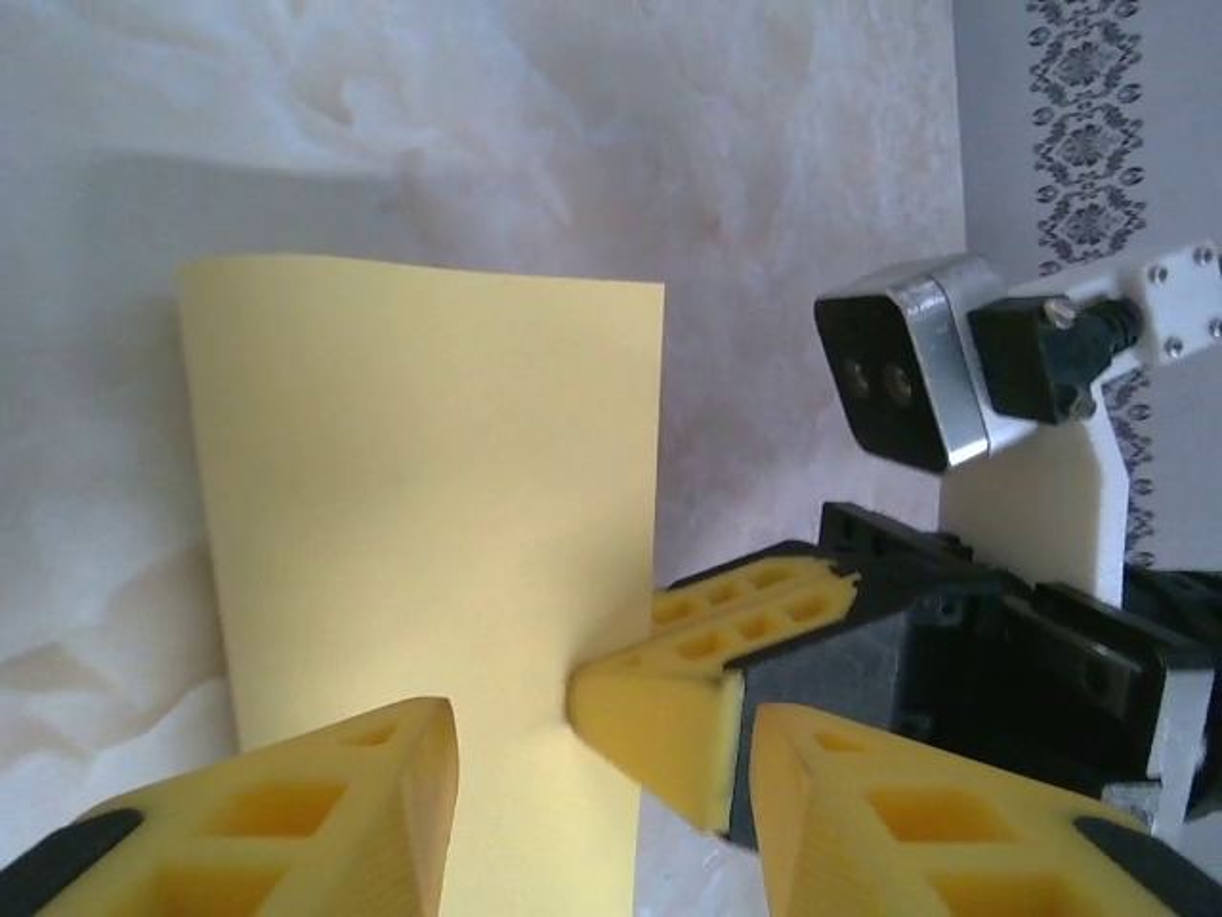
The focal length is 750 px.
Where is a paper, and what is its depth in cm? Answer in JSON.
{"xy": [421, 514], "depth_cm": 13.2}
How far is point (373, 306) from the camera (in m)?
0.121
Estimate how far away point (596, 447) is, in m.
0.151
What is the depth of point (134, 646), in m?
0.124
